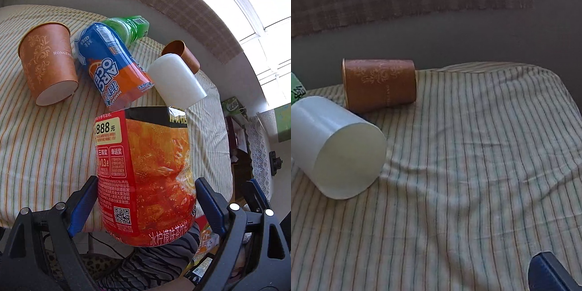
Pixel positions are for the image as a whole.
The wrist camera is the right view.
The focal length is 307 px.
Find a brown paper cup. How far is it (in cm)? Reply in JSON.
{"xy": [379, 84], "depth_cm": 33.5}
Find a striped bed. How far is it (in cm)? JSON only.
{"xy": [456, 233], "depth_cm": 22.5}
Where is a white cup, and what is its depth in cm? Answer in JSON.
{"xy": [332, 146], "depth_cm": 23.7}
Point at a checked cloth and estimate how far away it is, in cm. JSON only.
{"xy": [332, 0], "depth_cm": 44.5}
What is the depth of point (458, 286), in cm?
19.6
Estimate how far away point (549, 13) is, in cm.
45.0
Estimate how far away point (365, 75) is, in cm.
33.1
